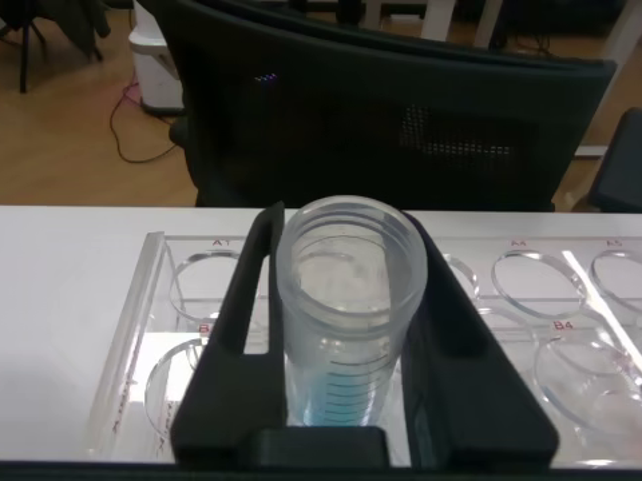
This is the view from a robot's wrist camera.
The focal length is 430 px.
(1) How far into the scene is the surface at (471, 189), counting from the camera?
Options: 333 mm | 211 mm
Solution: 333 mm
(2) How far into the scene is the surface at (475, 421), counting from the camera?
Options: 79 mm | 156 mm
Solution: 79 mm
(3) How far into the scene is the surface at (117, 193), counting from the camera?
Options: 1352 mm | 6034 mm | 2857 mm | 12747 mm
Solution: 1352 mm
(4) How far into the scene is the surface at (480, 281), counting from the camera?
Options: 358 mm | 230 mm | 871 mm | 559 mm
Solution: 230 mm
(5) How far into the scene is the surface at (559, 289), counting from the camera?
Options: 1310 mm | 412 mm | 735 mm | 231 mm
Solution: 231 mm
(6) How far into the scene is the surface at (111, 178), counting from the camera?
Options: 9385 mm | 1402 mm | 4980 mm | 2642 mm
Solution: 1402 mm
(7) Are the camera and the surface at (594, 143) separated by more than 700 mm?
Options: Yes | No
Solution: Yes
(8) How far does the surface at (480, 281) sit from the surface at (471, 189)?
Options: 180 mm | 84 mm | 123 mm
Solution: 123 mm
